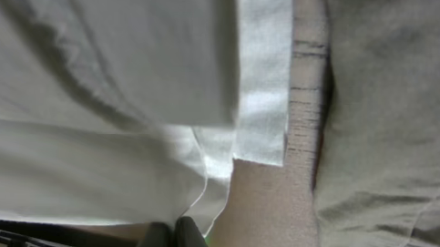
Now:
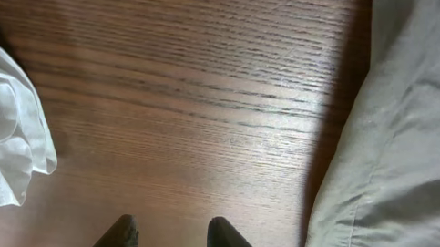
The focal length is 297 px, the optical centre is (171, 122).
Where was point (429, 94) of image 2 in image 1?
out of view
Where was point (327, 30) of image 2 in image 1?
out of view
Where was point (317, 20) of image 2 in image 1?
out of view
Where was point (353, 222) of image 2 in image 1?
[409, 231]
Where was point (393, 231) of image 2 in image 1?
out of view
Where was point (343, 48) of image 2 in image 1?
out of view
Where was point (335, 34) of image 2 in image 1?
out of view
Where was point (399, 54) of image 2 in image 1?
out of view
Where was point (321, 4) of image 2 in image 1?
out of view
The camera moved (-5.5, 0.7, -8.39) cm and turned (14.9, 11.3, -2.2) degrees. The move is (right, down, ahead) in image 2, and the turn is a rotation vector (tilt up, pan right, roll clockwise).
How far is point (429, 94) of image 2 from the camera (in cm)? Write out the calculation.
In image 1: out of view, so can't triangulate
Estimated depth ≈ 12.5 cm
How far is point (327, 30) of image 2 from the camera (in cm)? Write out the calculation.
In image 1: out of view, so can't triangulate
Estimated depth ≈ 12.0 cm
